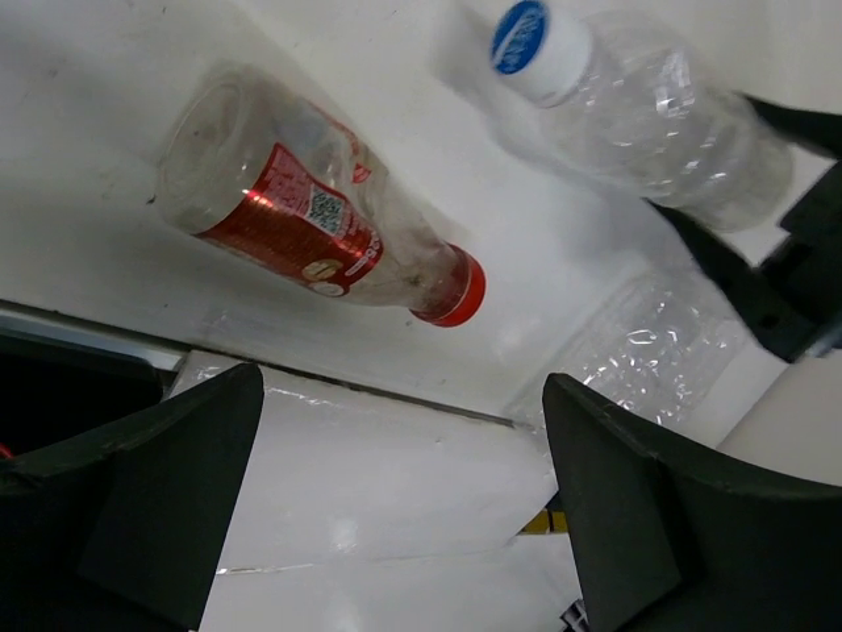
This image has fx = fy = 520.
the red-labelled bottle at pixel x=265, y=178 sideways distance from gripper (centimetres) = left 4.4
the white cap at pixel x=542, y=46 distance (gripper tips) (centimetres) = 12.4
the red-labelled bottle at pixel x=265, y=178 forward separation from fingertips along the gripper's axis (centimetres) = 5.6
